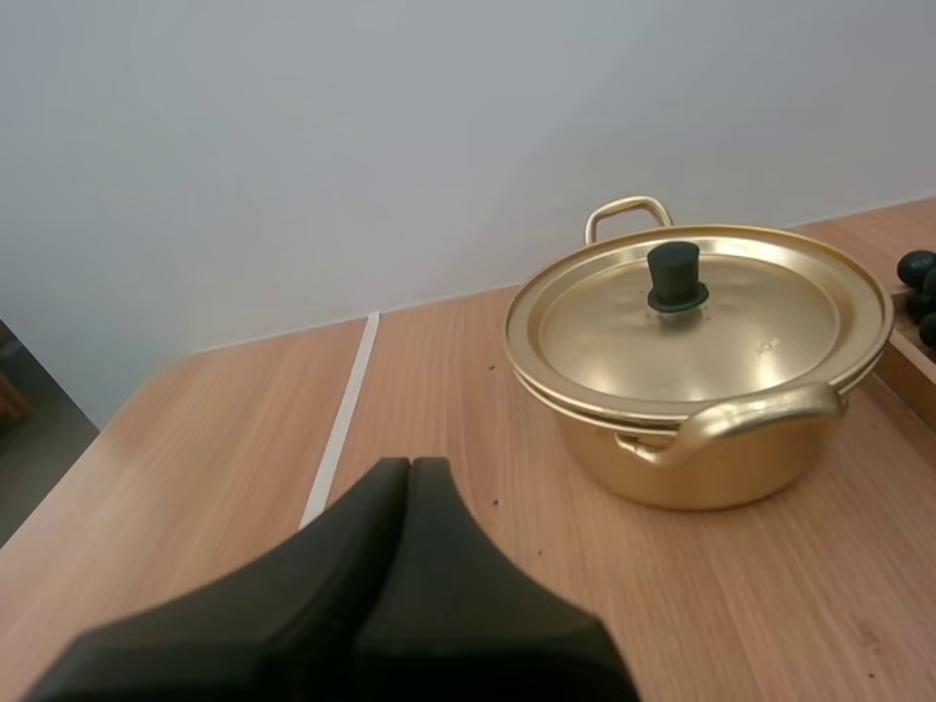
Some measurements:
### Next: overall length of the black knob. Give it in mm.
32

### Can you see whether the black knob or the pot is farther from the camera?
black knob

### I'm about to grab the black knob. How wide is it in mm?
20

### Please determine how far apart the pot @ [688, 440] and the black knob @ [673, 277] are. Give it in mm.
87

